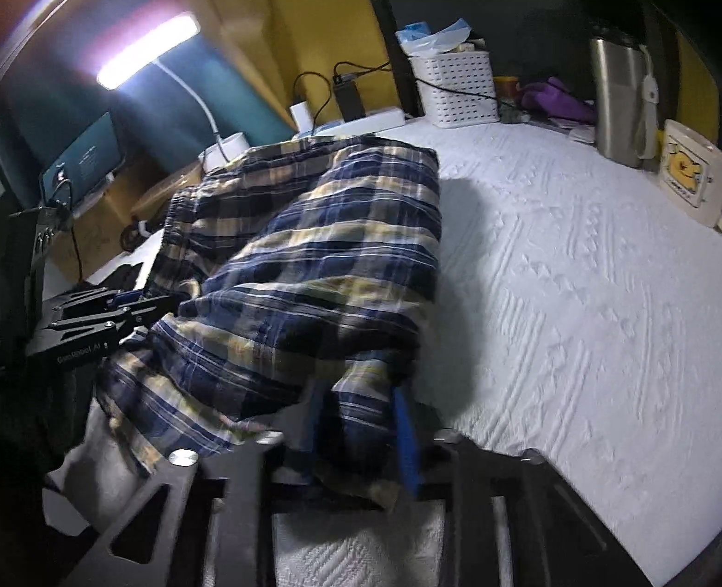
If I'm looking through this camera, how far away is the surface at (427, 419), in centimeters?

8.5

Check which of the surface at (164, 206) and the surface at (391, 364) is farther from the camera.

surface at (164, 206)

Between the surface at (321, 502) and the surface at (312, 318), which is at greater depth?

surface at (312, 318)

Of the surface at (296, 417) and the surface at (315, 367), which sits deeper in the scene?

surface at (315, 367)

